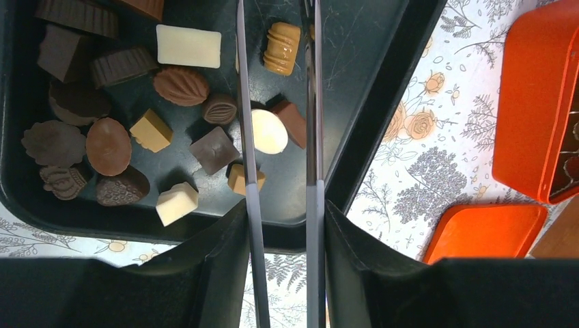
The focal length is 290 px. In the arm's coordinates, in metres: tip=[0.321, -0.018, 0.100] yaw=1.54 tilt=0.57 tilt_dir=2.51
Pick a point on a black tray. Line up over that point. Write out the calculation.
Black tray: pixel (377, 30)
Going straight down, the gripper lands at: (247, 146)
Offset right in the image ≈ 0.103 m
Offset up in the image ≈ 0.083 m
Image right, in the arm's axes = (cos(yaw), sin(yaw)) = (cos(1.54), sin(1.54)) = (0.031, 1.000)
Image up, in the arm's axes = (-sin(yaw), cos(yaw)) = (-1.000, 0.031)
Move = offset right × image right + offset up × image up = 0.103 × (0.031, 1.000) + 0.083 × (-1.000, 0.031) = (-0.080, 0.106) m
Goal = tip + move = (0.321, -0.018) + (-0.080, 0.106) = (0.241, 0.088) m
Length of the move = √((-0.080)² + 0.106²) = 0.133 m
Lined up before the move (within 0.02 m)? 0.133 ≥ 0.02, so no
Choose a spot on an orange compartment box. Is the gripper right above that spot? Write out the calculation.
Orange compartment box: pixel (539, 95)
Going straight down, the gripper lands at: (247, 146)
Offset right in the image ≈ 0.253 m
Offset up in the image ≈ 0.033 m
Image right, in the arm's axes = (cos(yaw), sin(yaw)) = (cos(1.54), sin(1.54)) = (0.031, 1.000)
Image up, in the arm's axes = (-sin(yaw), cos(yaw)) = (-1.000, 0.031)
Move = offset right × image right + offset up × image up = 0.253 × (0.031, 1.000) + 0.033 × (-1.000, 0.031) = (-0.025, 0.254) m
Goal = tip + move = (0.321, -0.018) + (-0.025, 0.254) = (0.296, 0.236) m
Length of the move = √((-0.025)² + 0.254²) = 0.255 m
Lined up (within 0.02 m)? 0.255 ≥ 0.02, so no
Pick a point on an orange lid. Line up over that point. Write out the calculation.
Orange lid: pixel (481, 230)
Going straight down, the gripper lands at: (247, 146)
Offset right in the image ≈ 0.293 m
Offset up in the image ≈ -0.145 m
Image right, in the arm's axes = (cos(yaw), sin(yaw)) = (cos(1.54), sin(1.54)) = (0.031, 1.000)
Image up, in the arm's axes = (-sin(yaw), cos(yaw)) = (-1.000, 0.031)
Move = offset right × image right + offset up × image up = 0.293 × (0.031, 1.000) + (-0.145) × (-1.000, 0.031) = (0.154, 0.289) m
Goal = tip + move = (0.321, -0.018) + (0.154, 0.289) = (0.475, 0.271) m
Length of the move = √(0.154² + 0.289²) = 0.327 m
Lined up before the move (within 0.02 m)? 0.327 ≥ 0.02, so no
